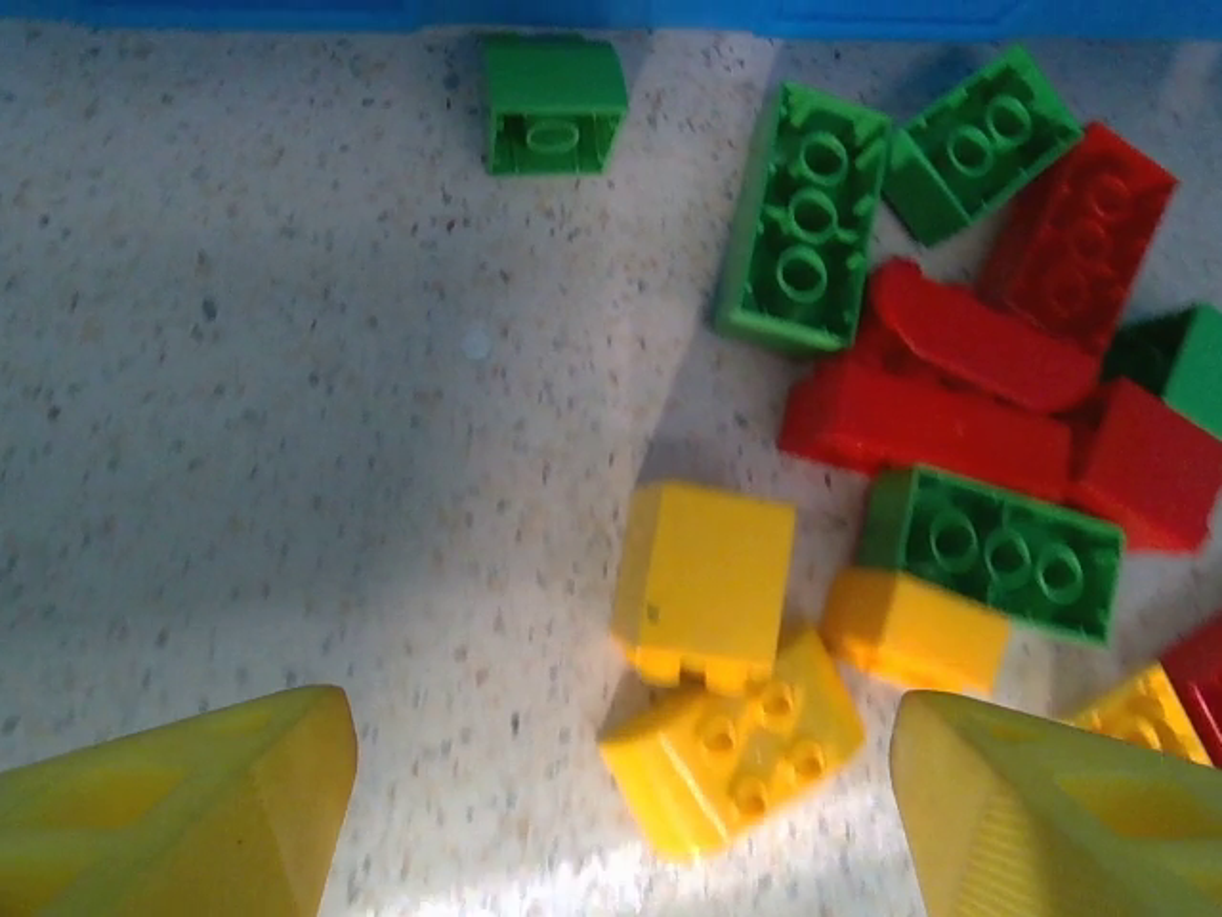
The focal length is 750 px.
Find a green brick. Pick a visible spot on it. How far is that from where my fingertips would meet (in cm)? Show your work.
Where the fingertips would meet: pixel (621, 730), depth ≈ 9.3 cm
Green brick: pixel (795, 268), depth ≈ 19.0 cm
Forward = object depth - fingertip depth = 19.0 - 9.3 = 9.7 cm
Right of the fingertips ≈ 4.6 cm
Down from the fingertips ≈ -8.3 cm
Distance = sqrt(forward^2 + right^2 + down^2) = sqrt(9.7^2 + 4.6^2 + (-8.3)^2) = 13.6 cm
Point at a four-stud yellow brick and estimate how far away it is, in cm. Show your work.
Position in the image: (707, 553)
Edges: (687, 671), (717, 492)
Apparent span = sqrt((717 - 687)^2 + (671 - 492)^2) = 181 px
Real span ≈ 4.0 cm
Distance from the camera = focal length * real span / apparent span = 750 * 4.0 / 181 = 16.6 cm
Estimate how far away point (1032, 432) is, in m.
0.182
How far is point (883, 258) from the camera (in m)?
0.214
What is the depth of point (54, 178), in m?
0.174
